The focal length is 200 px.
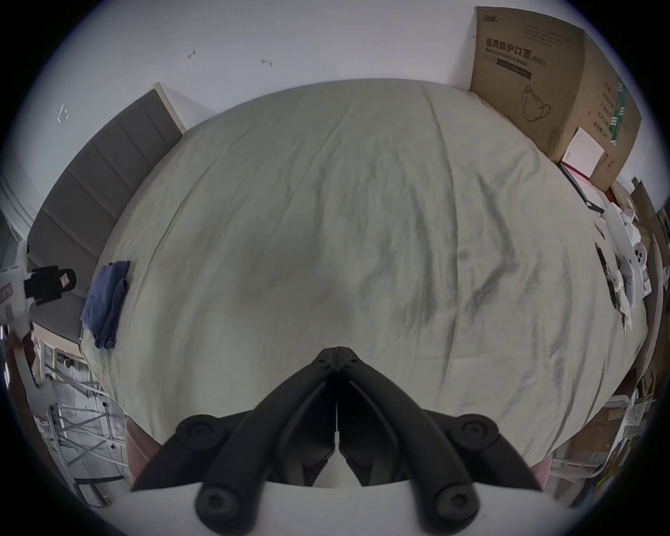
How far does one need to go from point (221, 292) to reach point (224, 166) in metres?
0.306

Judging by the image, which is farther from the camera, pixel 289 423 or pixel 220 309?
pixel 220 309

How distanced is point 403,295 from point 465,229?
12.0cm

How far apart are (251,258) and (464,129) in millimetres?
510

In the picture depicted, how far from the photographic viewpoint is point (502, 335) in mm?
149

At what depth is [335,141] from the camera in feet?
1.054

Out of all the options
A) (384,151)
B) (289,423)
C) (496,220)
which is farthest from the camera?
(384,151)

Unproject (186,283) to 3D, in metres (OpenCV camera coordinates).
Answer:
(-0.211, 0.021, 0.232)

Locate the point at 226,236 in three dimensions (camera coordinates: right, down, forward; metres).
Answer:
(-0.155, -0.045, 0.254)

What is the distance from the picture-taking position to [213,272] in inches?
9.10

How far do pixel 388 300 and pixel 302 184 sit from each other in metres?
0.205

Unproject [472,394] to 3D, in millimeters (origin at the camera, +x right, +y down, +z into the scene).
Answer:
(129, 118, 131)

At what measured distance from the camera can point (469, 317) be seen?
0.164 metres

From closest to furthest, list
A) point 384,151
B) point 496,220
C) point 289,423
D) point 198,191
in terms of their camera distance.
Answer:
1. point 289,423
2. point 496,220
3. point 384,151
4. point 198,191

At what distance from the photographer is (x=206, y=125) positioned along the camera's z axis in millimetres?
615

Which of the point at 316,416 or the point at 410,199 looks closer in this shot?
the point at 316,416

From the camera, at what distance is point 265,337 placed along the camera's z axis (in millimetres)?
186

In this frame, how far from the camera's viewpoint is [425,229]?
0.697 ft

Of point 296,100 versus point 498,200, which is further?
point 296,100

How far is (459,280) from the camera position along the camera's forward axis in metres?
0.181

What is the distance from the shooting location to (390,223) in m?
0.223

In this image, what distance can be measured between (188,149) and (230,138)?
23.8 centimetres

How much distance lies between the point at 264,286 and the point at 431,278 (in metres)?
0.178
